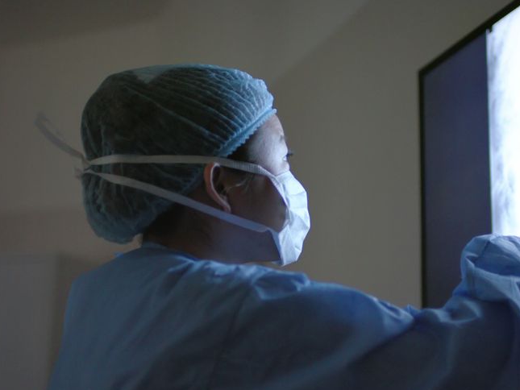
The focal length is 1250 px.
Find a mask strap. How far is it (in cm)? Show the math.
Position in the image: (155, 159)
Opposite edges: (35, 124), (271, 229)
Size in the image = sqrt((271 - 35)^2 + (229 - 124)^2) = 258 px
Real size ≈ 32.0 cm
Depth = focal length * real size / size in the image = 1250 * 32.0 / 258 = 155.0 cm
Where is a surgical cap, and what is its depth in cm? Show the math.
Position in the image: (162, 130)
Opposite edges: (84, 200), (243, 72)
Size in the image = sqrt((243 - 84)^2 + (200 - 72)^2) = 204 px
Real size ≈ 25.4 cm
Depth = focal length * real size / size in the image = 1250 * 25.4 / 204 = 155.6 cm
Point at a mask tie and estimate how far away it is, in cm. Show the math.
Position in the image: (60, 142)
Opposite edges: (37, 116), (85, 170)
Size in the image = sqrt((85 - 37)^2 + (170 - 116)^2) = 72 px
Real size ≈ 9.5 cm
Depth = focal length * real size / size in the image = 1250 * 9.5 / 72 = 164.9 cm
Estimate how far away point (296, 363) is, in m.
1.329
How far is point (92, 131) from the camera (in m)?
1.579
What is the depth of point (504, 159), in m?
1.971
